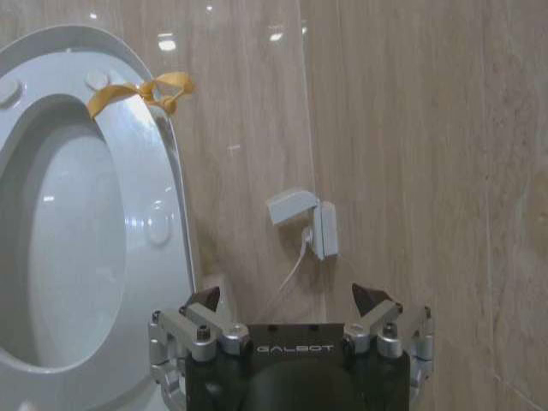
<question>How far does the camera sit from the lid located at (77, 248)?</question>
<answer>around 45.0cm</answer>
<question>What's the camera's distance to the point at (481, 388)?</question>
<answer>around 27.8cm</answer>
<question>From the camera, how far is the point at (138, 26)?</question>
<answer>around 72.3cm</answer>
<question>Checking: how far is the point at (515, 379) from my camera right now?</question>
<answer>around 24.0cm</answer>
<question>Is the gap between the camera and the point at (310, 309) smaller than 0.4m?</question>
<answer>no</answer>
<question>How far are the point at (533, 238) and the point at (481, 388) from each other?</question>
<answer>around 13.4cm</answer>
